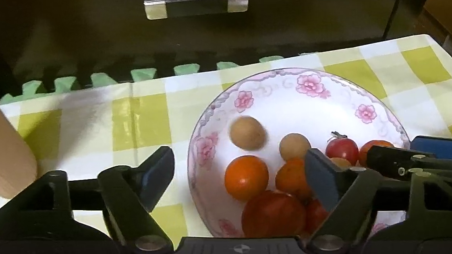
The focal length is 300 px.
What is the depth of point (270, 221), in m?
0.170
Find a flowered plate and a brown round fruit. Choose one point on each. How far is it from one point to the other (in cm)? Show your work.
Flowered plate: at (307, 102), depth ≈ 26.8 cm
Brown round fruit: at (247, 135), depth ≈ 23.4 cm
Offset in the image plane ≈ 6.0 cm
Depth offset = 26.8 - 23.4 = 3.4 cm
Total distance = sqrt(offset in the image plane^2 + depth offset^2) = sqrt(6.0^2 + 3.4^2) = 6.9 cm
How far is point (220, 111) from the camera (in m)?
0.241
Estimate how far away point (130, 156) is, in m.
0.238
